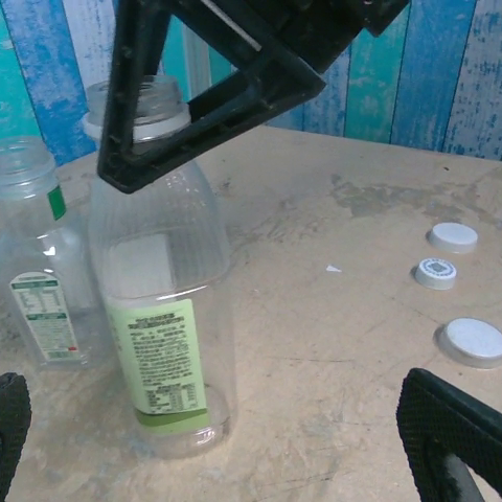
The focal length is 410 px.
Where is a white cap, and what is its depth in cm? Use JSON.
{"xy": [453, 237], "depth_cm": 38.5}
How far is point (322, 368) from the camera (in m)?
0.283
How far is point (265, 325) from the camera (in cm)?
32.2
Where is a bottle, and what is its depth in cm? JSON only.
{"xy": [42, 269], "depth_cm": 24.8}
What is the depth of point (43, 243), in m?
0.246
